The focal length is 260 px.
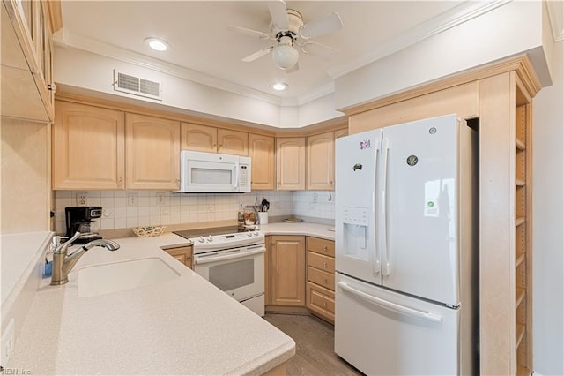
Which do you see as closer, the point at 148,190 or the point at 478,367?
the point at 478,367

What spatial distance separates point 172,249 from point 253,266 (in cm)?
86

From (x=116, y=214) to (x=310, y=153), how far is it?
7.35 ft

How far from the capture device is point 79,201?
240 centimetres

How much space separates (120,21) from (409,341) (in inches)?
110

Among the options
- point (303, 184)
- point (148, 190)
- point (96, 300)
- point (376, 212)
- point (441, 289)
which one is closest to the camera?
point (96, 300)

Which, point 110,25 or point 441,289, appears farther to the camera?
point 110,25

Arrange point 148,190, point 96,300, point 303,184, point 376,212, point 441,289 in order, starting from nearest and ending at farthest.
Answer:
point 96,300 → point 441,289 → point 376,212 → point 148,190 → point 303,184

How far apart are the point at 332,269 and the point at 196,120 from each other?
2.08 meters

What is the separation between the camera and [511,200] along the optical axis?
150 centimetres

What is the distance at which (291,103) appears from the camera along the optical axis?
3.22 metres

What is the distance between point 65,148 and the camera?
6.95ft

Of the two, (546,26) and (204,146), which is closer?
(546,26)

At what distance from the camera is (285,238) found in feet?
9.65

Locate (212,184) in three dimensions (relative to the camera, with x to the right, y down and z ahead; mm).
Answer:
(-746, -43, 2840)

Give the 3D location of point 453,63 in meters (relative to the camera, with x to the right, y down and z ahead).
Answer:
(1.10, -0.80, 1.69)

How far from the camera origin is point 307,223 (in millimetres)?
3582

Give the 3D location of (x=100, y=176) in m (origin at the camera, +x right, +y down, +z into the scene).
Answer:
(-1.56, -0.09, 2.27)

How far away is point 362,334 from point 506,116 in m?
1.68

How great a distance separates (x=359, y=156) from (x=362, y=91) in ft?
2.13

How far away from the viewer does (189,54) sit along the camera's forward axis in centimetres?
217

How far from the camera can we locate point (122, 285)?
1698 mm

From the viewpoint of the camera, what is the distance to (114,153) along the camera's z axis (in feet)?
7.66
